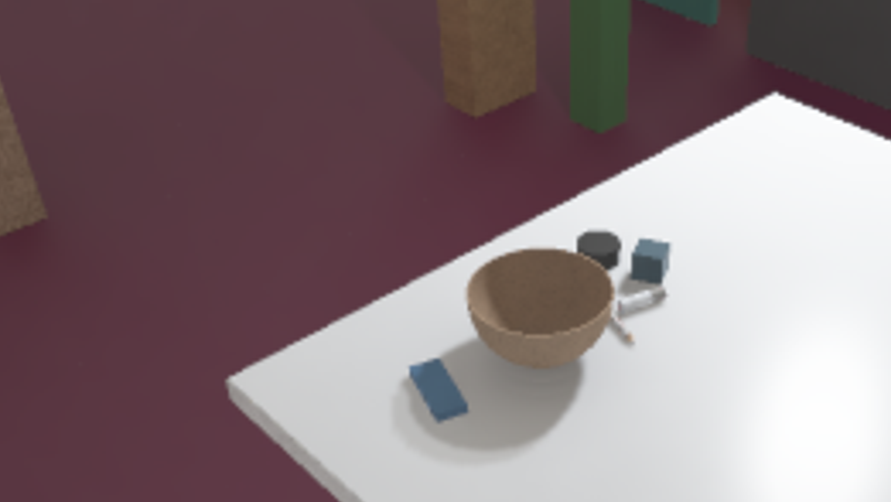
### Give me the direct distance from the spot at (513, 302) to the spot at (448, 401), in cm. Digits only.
13.9

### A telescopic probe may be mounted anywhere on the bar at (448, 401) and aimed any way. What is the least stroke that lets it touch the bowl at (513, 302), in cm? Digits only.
4.3

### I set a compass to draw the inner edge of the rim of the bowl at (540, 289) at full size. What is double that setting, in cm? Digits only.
13.2

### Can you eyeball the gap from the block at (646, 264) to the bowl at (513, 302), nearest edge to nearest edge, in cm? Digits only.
7.9

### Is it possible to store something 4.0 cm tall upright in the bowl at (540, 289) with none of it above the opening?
Yes

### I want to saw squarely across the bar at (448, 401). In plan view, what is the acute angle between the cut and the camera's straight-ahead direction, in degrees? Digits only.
69

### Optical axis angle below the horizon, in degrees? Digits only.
34

